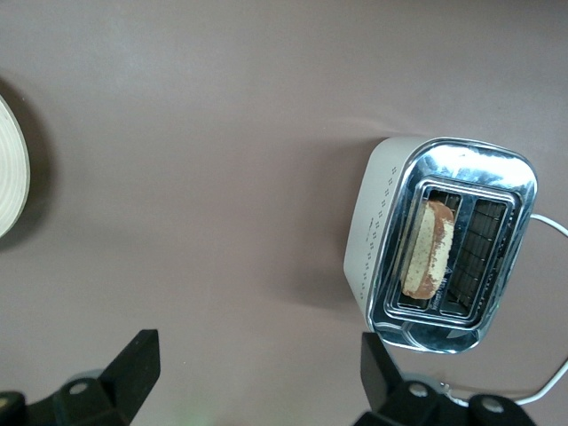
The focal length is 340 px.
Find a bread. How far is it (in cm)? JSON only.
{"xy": [428, 249], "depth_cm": 33.9}
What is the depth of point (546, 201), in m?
0.551
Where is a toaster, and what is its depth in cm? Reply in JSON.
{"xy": [382, 231], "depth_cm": 39.0}
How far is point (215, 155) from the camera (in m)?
0.527
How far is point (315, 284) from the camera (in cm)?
57.8
